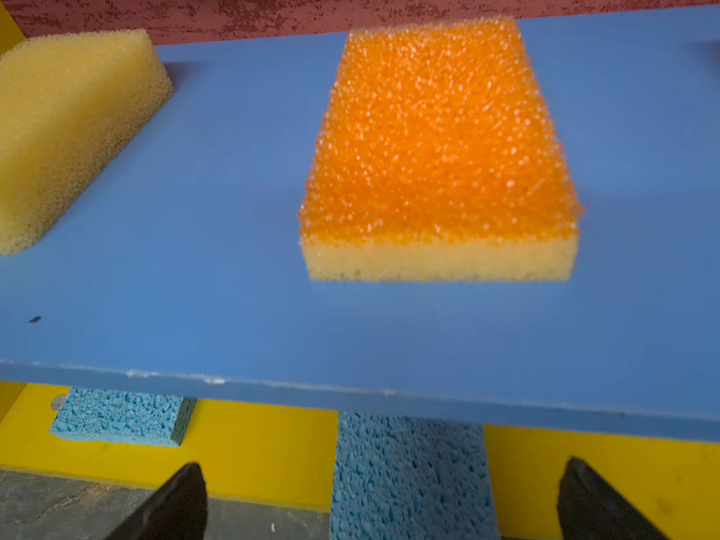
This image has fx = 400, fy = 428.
[request] Camera's view: is rightward or leftward the way to push the corner blue sponge at 119,414 so it ends up touching the orange sponge at 434,133?
[reply] rightward
[request] In the camera's view, would moving the gripper a little to the right bring it sideways nearer to the corner blue sponge at 119,414?
[reply] no
[request] In a top-to-bottom list of what's in the photo, would the corner blue sponge at 119,414 be placed after the orange sponge at 434,133?
[reply] yes
[request] Rebuilding this photo as paper cutout layers, should the orange sponge at 434,133 be placed in front of the corner blue sponge at 119,414?
[reply] yes
[request] Starting at the middle of the photo, does the path to the blue board at 186,317 head towards or away from the left border?
[reply] towards
